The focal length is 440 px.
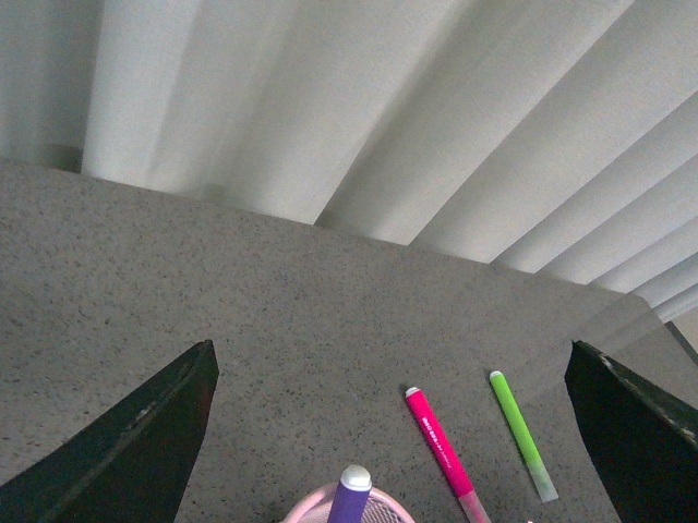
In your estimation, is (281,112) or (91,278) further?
(281,112)

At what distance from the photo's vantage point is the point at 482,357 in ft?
1.65

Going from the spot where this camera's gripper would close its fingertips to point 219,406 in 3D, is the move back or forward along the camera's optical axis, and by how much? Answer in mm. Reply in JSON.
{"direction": "forward", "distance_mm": 205}

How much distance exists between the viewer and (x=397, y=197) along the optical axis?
51.6 cm

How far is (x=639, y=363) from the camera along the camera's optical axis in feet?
2.33

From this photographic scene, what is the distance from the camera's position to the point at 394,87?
370 millimetres

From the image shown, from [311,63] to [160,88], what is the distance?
0.404ft

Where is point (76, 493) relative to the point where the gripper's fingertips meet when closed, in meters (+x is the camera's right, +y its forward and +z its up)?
(-0.045, -0.044, -0.009)

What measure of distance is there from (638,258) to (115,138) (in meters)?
0.84

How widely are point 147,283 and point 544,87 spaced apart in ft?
1.32

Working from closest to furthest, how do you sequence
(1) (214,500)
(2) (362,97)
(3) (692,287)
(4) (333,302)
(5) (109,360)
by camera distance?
(1) (214,500), (5) (109,360), (2) (362,97), (4) (333,302), (3) (692,287)

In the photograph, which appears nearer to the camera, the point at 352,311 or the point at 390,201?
the point at 352,311

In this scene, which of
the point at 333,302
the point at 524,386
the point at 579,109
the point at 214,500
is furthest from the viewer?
the point at 524,386

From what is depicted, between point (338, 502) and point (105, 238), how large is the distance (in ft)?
0.91

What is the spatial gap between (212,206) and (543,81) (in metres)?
0.34

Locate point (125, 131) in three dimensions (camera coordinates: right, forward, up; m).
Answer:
(-0.184, 0.357, 0.113)

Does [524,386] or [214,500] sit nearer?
[214,500]

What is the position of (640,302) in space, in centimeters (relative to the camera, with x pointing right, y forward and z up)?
(61.1, 90.4, -7.2)

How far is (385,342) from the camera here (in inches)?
17.12

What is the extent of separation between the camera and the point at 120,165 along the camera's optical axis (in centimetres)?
38.1

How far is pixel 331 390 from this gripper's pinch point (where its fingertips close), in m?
0.28

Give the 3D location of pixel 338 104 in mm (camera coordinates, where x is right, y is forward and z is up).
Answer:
(-9, 385, 146)

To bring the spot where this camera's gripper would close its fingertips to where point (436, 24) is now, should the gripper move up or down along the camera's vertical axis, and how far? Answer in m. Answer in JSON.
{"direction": "up", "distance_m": 0.208}

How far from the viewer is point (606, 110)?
46.8 cm

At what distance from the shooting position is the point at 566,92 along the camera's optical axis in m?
0.46

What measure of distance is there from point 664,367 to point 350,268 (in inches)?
24.95

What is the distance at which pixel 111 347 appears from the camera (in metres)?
0.29
